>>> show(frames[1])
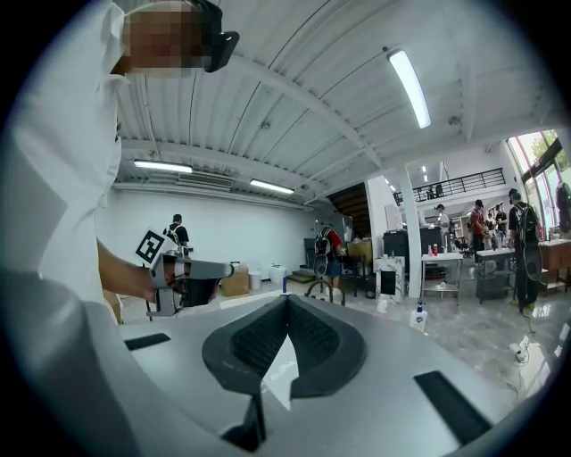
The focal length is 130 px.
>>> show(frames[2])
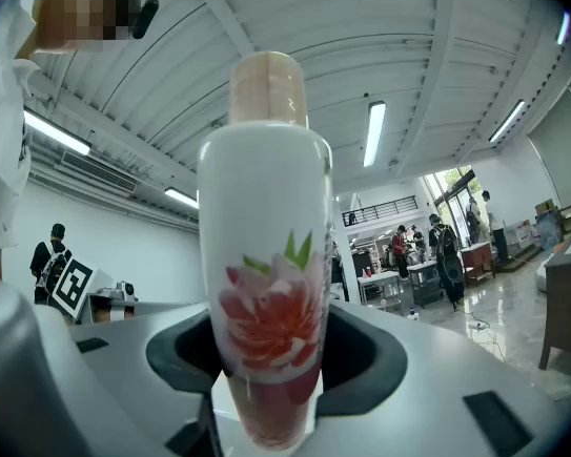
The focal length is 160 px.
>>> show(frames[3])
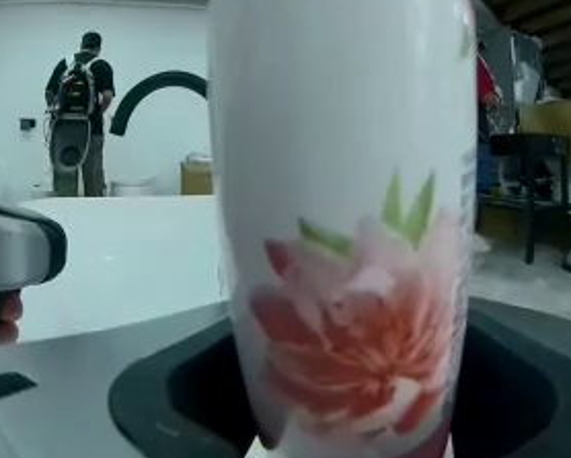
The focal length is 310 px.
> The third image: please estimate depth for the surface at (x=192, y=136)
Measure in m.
3.5 m or so.
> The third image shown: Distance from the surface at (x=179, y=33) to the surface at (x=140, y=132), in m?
Roughly 1.2 m in a straight line.
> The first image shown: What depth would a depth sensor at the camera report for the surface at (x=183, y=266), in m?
The camera is 0.2 m from the surface at (x=183, y=266).
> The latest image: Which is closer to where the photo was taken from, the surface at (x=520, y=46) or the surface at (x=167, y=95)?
It looks like the surface at (x=520, y=46) is nearer.
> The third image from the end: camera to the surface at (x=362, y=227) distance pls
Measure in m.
4.3 m, roughly.
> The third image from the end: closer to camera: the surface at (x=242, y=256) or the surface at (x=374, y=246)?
It's the surface at (x=374, y=246).
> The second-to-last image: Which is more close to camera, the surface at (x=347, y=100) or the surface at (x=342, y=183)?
Going with the surface at (x=347, y=100).
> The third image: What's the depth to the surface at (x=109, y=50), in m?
The surface at (x=109, y=50) sits about 3.1 m away.
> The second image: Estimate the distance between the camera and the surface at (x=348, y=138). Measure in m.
Close to 2.1 m.
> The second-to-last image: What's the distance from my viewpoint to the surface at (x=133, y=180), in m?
Around 1.8 m.
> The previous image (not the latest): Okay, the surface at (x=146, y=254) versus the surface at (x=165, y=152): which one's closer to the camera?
The surface at (x=165, y=152) is the nearer one.
